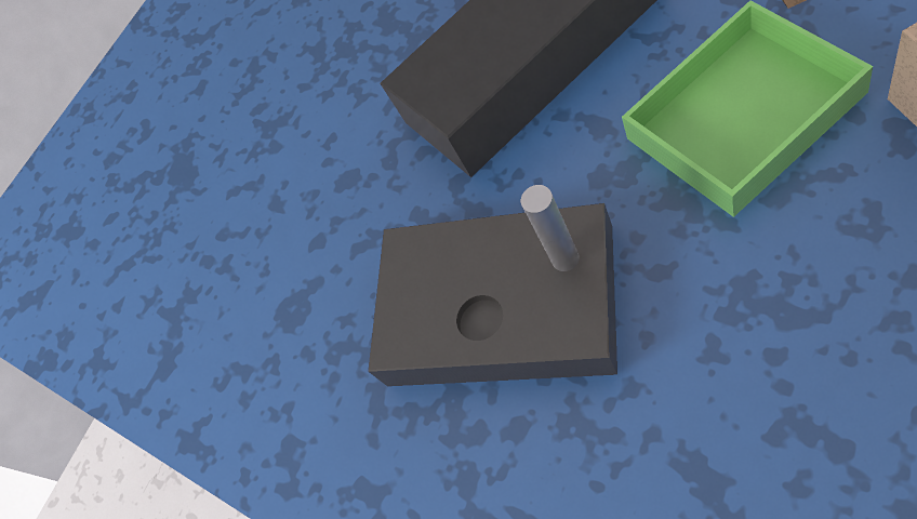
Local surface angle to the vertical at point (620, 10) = 0 deg
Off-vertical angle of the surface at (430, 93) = 90 deg
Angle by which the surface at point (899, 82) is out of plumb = 0 deg
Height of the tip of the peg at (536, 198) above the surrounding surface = 4.5cm
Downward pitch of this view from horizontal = 57 deg
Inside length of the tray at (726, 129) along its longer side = 6.9cm
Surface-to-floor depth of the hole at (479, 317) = 0.4cm
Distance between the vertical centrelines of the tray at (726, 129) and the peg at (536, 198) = 9.6cm
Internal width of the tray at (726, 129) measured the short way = 5.4cm
